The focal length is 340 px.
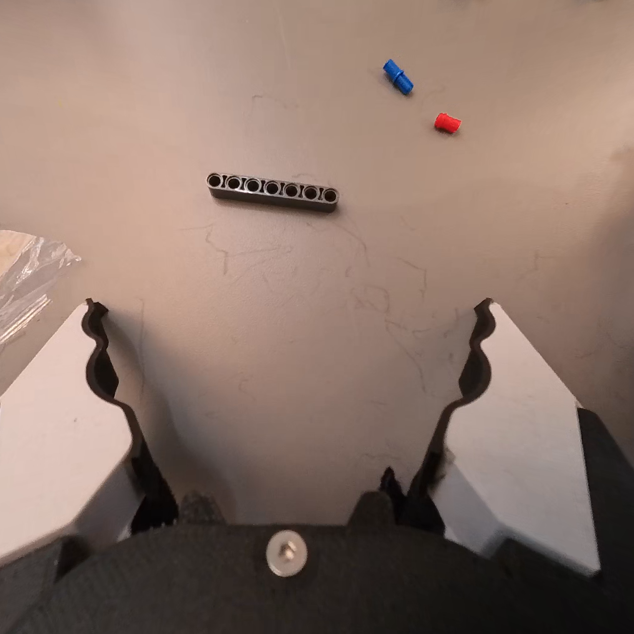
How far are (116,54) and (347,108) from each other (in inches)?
4.29

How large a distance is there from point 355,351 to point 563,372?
0.277 feet

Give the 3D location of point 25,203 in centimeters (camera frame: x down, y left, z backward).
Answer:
(-4.9, 12.7, -13.5)

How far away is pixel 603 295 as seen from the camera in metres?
0.151

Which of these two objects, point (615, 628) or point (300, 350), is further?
point (300, 350)

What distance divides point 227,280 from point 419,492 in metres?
0.113

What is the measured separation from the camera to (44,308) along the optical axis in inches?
5.12

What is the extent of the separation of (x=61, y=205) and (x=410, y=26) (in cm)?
17.8

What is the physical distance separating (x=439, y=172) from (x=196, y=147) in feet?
0.353

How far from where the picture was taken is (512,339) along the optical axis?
0.104m

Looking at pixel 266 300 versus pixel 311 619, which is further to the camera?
pixel 266 300

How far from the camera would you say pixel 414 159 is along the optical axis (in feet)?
0.502

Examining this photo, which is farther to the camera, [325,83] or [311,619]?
[325,83]

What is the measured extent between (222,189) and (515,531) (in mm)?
137

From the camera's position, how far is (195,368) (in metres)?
0.132

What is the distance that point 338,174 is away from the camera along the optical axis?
5.87 inches

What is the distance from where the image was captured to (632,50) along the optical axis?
0.169 m

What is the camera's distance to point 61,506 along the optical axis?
5.4 cm

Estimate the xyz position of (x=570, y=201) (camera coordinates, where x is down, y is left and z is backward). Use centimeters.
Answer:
(-5.0, -10.8, -15.6)

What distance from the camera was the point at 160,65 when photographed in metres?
0.149

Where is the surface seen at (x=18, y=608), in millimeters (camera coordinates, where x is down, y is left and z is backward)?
(41, 42, -43)
